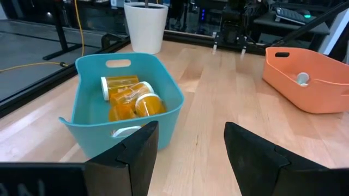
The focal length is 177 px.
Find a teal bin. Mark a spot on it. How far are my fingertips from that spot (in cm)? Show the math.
Where the fingertips would meet: at (192, 130), depth ≈ 11.0 cm
Teal bin: at (89, 133), depth ≈ 19.3 cm
Forward = object depth - fingertip depth = 19.3 - 11.0 = 8.3 cm
Right of the fingertips ≈ -10.5 cm
Down from the fingertips ≈ 1.8 cm
Straight-line distance = √(forward² + right² + down²) = √(8.3² + (-10.5)² + 1.8²) = 13.5 cm
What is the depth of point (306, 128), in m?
0.339
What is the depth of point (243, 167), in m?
0.081
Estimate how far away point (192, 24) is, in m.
3.324
